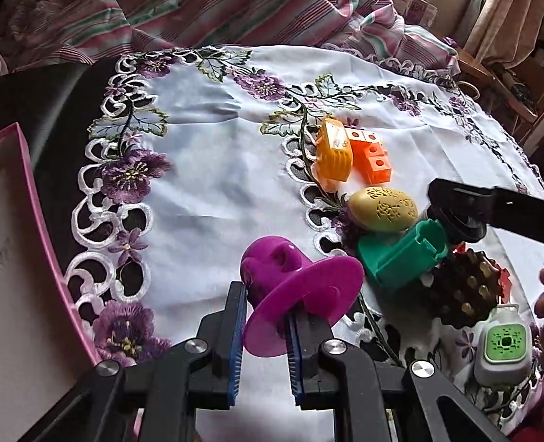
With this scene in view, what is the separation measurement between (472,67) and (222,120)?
1080 millimetres

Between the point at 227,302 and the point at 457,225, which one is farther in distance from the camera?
the point at 457,225

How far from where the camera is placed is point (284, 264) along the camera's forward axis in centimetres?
11.4

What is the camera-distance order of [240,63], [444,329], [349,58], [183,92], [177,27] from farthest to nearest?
[177,27] → [349,58] → [240,63] → [183,92] → [444,329]

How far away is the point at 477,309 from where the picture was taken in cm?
16.9

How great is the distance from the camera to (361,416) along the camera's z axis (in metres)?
0.053

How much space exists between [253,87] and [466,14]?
5.420ft

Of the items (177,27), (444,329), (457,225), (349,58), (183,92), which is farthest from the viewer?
(177,27)

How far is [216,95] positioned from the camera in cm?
29.5

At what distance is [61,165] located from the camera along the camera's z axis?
0.199 m

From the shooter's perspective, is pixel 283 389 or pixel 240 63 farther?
pixel 240 63

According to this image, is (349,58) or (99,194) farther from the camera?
(349,58)

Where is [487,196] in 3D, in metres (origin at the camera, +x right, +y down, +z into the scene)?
(0.122, -0.013, 0.130)

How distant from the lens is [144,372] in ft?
0.231

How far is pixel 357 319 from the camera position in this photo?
0.188 meters

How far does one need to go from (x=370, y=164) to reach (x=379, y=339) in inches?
6.47

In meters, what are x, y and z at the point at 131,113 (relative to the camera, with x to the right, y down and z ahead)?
(-0.139, -0.106, 0.249)

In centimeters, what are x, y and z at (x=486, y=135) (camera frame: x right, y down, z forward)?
(43.5, -16.8, 44.9)

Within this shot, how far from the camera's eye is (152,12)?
444mm

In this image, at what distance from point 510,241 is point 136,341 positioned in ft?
1.373

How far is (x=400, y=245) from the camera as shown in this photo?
18.8 cm

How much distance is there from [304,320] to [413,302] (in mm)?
156

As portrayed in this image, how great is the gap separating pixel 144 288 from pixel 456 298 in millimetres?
219
